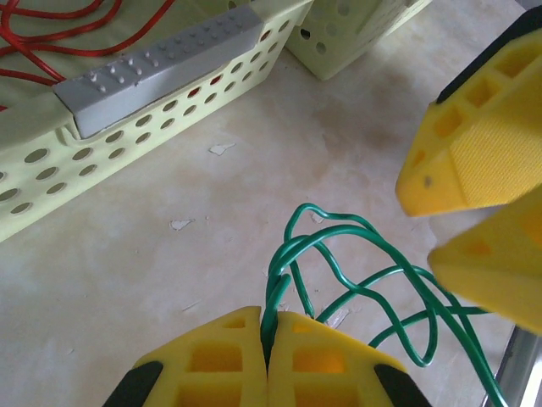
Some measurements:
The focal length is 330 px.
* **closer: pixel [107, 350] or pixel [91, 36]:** pixel [107, 350]
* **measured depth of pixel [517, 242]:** 7.2 cm
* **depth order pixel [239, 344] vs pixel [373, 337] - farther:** pixel [373, 337]
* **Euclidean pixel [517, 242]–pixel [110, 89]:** 11.1 cm
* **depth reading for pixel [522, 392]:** 20.1 cm
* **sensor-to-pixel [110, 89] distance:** 9.7 cm
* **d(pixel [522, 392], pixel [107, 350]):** 23.8 cm
